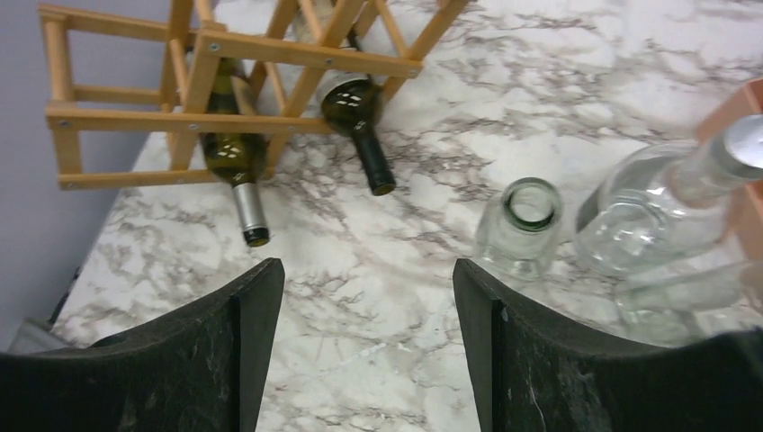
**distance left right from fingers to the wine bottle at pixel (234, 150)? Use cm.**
Looks like 16.4 centimetres to the left.

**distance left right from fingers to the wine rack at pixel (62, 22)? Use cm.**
Looks like 29.9 centimetres to the left.

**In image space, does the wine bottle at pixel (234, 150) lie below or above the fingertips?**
In the picture, the wine bottle at pixel (234, 150) is above the fingertips.

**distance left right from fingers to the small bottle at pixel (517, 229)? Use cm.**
Looks like 7.4 centimetres to the right.

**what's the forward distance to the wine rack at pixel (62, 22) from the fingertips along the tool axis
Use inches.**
11.7 inches.

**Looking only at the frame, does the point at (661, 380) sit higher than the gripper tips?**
No.

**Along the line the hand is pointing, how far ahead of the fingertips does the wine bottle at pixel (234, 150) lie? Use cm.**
Around 26.2 centimetres to go.

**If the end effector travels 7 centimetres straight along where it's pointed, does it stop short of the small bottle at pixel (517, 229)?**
No.

